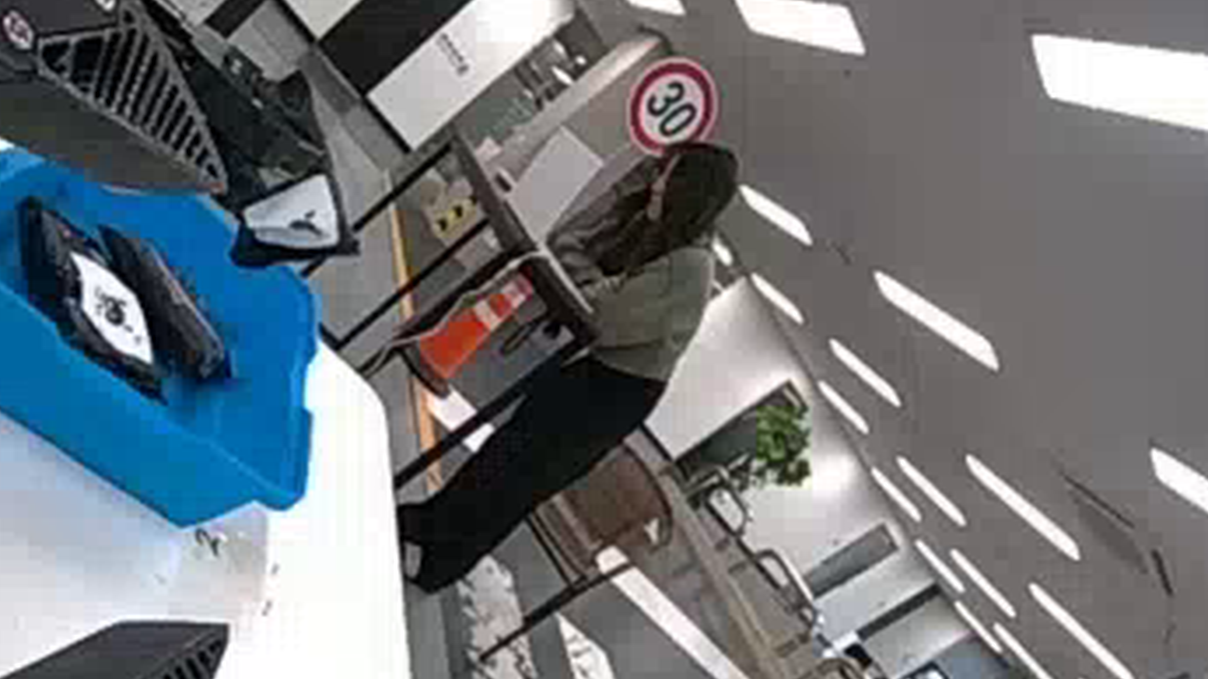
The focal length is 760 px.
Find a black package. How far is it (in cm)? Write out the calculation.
Pixel: (187, 341)
Edges: (133, 240), (206, 376)
Size in pixels = √((206 − 133)² + (376 − 240)²) = 154 px
Real size ≈ 11.3 cm
Depth = focal length × real size ÷ size in pixels = 760 × 11.3 ÷ 154 = 55.8 cm
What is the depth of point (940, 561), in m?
5.886
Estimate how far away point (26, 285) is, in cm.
47.6
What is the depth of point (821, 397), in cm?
617.0
